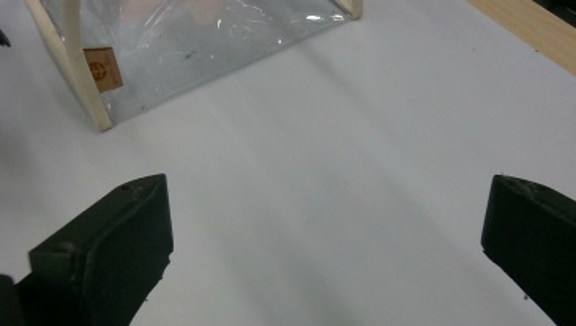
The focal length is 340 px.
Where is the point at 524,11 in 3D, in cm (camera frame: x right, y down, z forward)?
(26.0, -16.7, 36.8)

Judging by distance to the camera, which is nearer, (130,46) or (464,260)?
(464,260)

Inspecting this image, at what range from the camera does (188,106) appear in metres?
0.269

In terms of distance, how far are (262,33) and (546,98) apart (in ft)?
0.820

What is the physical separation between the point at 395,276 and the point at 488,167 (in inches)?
4.40

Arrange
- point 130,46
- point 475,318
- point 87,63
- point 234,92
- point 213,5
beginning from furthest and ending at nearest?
point 213,5 > point 130,46 > point 234,92 > point 87,63 > point 475,318

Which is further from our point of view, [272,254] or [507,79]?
[507,79]

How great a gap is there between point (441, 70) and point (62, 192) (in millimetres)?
307

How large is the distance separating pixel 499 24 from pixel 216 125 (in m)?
0.286

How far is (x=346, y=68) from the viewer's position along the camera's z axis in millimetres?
292

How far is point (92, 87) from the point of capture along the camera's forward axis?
23.4 centimetres

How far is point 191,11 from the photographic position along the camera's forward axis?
0.323m

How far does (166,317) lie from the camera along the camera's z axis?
195mm

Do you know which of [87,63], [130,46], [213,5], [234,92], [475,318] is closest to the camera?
[475,318]

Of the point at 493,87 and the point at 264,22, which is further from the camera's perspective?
the point at 264,22

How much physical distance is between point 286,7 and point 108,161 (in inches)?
8.39

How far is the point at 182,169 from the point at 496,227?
20.2 centimetres

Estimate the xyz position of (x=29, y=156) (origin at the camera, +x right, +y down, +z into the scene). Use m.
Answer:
(-0.182, -0.004, 0.245)

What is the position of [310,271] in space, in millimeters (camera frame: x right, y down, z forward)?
(14, 67, 209)

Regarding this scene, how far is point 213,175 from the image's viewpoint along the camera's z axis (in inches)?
9.45

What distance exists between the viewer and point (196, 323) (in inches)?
7.64

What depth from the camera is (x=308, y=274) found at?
0.682 feet

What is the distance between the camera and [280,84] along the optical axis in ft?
0.926
